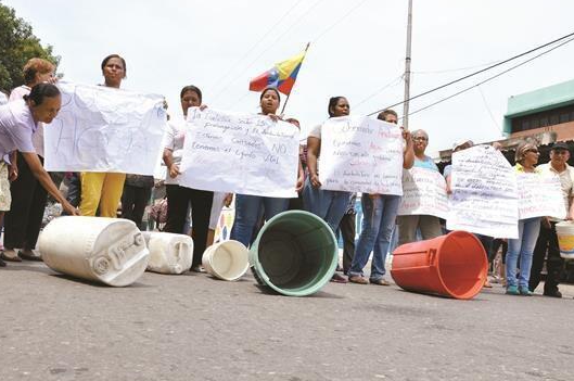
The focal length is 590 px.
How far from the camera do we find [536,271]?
7463 millimetres

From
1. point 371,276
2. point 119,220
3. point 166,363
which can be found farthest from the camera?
point 371,276

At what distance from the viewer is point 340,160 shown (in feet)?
20.3

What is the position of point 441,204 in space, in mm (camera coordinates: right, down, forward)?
(1768, 161, 6791)

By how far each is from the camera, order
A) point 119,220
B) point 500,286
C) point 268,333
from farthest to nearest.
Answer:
point 500,286, point 119,220, point 268,333

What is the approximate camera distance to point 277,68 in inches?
463

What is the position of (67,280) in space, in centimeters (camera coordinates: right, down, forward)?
(-158, 65, 422)

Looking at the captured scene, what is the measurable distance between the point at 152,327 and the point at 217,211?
13.5 feet

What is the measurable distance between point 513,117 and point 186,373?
126 feet

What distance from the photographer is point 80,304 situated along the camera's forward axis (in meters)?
3.28

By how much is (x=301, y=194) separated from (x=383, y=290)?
1.66m

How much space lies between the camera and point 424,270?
213 inches

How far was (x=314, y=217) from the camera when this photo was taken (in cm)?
486

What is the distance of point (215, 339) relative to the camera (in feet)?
9.24

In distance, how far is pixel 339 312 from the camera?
154 inches

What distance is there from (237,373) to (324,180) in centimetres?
385

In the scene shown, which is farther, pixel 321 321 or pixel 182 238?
pixel 182 238

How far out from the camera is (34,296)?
3.38m

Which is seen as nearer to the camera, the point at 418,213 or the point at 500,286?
the point at 418,213

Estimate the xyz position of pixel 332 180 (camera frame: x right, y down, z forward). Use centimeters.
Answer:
(47, -10, 607)

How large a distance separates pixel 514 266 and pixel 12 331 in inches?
237

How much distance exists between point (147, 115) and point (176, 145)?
42 cm
